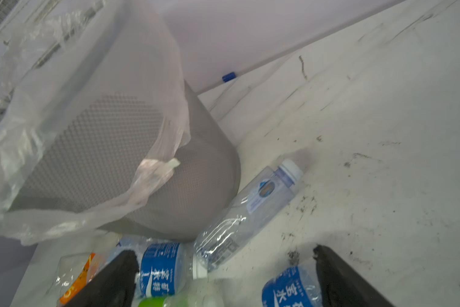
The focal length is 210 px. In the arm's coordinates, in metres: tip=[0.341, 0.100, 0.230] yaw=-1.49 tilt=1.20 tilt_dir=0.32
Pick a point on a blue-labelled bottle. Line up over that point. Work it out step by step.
Blue-labelled bottle: at (291, 299)
Where the gripper would land: (303, 285)
Error right in the image ~ -0.014 m
Error up in the image ~ -0.010 m
Image right, in the arm's axes = (cos(yaw), sin(yaw)) = (cos(-1.49), sin(-1.49)) = (0.081, -0.997)
Image up, in the arm's axes = (-sin(yaw), cos(yaw)) = (0.997, 0.081)
Move = error right * image right + error up * image up = -0.014 * (0.081, -0.997) + (-0.010) * (0.997, 0.081) = (-0.011, 0.013) m
Target = tip + move = (0.341, 0.100) + (-0.011, 0.013) = (0.330, 0.113) m
Distance to move = sqrt((-0.011)**2 + 0.013**2) = 0.017 m
Lined up to begin with (within 0.02 m)? 0.017 < 0.02, so yes
